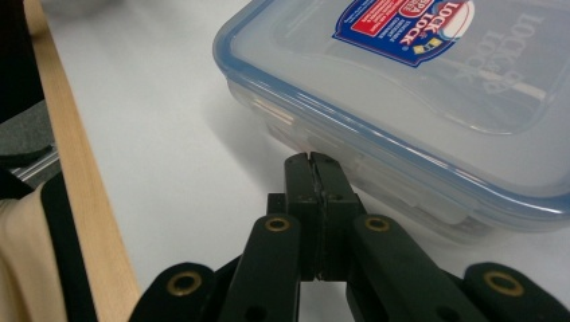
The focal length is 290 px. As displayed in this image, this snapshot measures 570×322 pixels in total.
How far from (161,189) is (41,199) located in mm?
207

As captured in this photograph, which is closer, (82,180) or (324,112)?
(324,112)

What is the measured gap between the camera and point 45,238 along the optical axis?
0.250m

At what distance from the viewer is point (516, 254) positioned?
9.2 cm

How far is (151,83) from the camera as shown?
0.193 m

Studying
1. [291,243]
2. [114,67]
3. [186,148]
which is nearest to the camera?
[291,243]

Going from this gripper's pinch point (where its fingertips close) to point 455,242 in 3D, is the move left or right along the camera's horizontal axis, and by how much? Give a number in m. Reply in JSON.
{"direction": "right", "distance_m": 0.051}

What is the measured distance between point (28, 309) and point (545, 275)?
0.318 meters

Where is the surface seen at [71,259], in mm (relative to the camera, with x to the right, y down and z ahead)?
(-174, 81, 237)

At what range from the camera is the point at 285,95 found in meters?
0.094

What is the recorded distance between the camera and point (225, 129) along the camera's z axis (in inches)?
6.48

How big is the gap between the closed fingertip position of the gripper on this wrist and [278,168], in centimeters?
2.7

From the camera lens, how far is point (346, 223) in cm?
7.7

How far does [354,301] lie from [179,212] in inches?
4.06

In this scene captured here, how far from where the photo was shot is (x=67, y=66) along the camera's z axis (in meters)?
0.223

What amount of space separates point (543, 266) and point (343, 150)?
0.070m

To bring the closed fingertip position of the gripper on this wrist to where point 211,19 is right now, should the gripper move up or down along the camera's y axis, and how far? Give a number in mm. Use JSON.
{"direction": "up", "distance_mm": 111}

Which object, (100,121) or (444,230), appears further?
(100,121)

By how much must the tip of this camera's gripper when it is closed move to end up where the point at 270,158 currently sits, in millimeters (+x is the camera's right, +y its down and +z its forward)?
(-15, -7, 29)

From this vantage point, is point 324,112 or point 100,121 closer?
point 324,112

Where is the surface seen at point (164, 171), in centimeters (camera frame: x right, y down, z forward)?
(-6.5, 0.6, 15.9)

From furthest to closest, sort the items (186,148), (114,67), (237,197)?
(114,67) > (186,148) > (237,197)

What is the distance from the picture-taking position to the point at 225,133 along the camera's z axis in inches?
6.42

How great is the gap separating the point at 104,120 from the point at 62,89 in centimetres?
8.7

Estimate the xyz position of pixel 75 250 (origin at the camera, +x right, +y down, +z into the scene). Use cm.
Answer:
(-17.2, 7.4, 23.9)

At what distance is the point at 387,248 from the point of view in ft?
0.201
